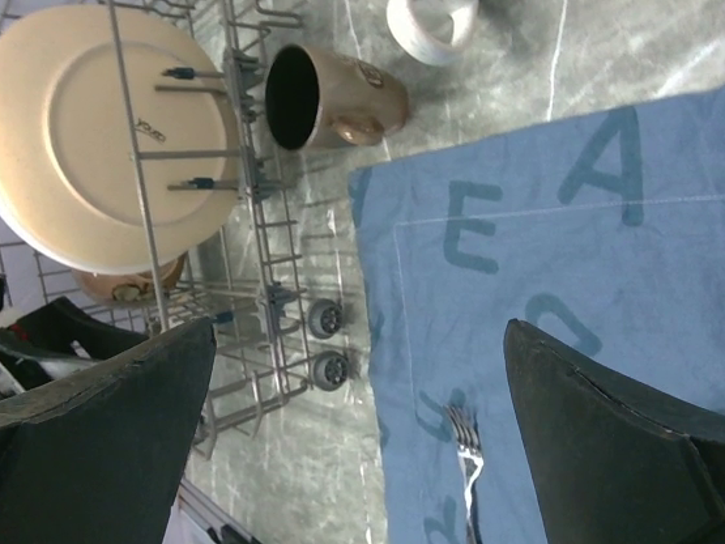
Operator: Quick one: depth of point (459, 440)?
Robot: approx. 0.368 m
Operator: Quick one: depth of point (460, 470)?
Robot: approx. 0.375 m
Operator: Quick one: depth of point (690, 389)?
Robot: approx. 0.245 m
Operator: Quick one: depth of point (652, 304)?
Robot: approx. 0.252 m
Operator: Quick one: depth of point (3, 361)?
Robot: approx. 0.478 m
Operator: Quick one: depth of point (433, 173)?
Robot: approx. 0.354 m
